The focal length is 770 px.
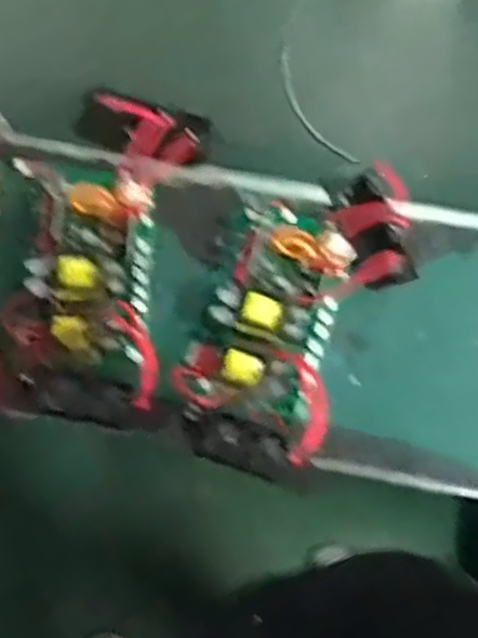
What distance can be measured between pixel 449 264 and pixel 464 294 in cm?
3.2

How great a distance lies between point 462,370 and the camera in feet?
2.584

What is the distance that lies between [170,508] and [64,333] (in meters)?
0.626

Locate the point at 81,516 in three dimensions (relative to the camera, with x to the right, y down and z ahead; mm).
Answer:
(-248, 310, 1218)

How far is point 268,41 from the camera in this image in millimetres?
1232

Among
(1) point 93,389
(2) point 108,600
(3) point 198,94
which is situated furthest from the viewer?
(3) point 198,94

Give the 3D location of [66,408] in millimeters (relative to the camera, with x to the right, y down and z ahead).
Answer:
(-153, 79, 679)

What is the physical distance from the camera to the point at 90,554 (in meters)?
1.209

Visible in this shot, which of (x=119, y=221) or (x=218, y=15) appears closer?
(x=119, y=221)

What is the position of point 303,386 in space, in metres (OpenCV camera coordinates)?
(0.060, 0.062, 0.733)

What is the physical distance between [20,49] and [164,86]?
0.265m

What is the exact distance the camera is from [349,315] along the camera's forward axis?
2.682 ft

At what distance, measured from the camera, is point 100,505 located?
4.048 ft

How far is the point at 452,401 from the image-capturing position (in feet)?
2.606

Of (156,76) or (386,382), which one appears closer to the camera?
(386,382)

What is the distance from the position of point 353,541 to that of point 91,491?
1.390ft

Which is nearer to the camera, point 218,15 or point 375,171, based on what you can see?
point 375,171

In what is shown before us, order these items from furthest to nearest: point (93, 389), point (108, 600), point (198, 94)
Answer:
point (198, 94)
point (108, 600)
point (93, 389)

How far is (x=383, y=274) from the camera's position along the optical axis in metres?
0.798

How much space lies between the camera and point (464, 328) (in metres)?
0.783

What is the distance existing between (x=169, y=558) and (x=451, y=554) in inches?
17.17

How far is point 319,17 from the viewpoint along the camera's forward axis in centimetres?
120.1

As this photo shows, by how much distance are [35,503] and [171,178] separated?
62.5 cm
